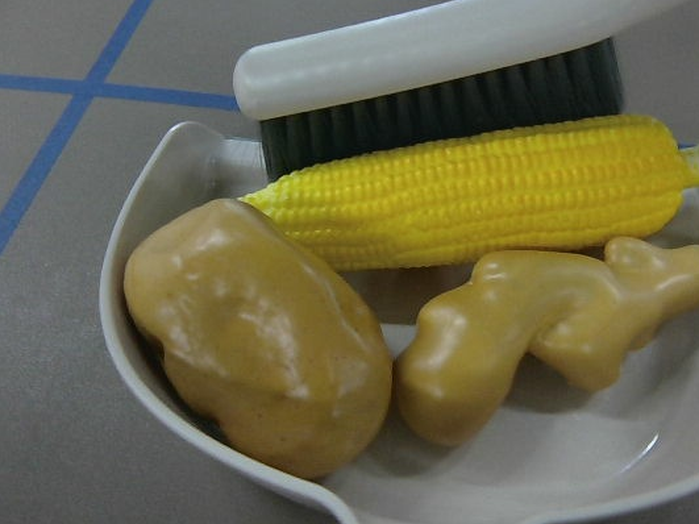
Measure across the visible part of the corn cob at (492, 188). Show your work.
Physical size: about 4.2 cm
Endpoints: (486, 133), (500, 247)
Size in pixels = sqrt((500 - 486)^2 + (247 - 133)^2) = 115 px
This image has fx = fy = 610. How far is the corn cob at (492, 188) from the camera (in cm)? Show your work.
Distance from the camera = focal length * physical size / size in pixels = 610 * 4.2 / 115 = 22.3 cm
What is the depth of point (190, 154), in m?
0.259
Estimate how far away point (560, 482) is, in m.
0.205
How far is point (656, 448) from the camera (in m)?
0.211
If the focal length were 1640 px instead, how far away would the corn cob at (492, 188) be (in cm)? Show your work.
Distance from the camera = focal length * physical size / size in pixels = 1640 * 4.2 / 115 = 59.9 cm
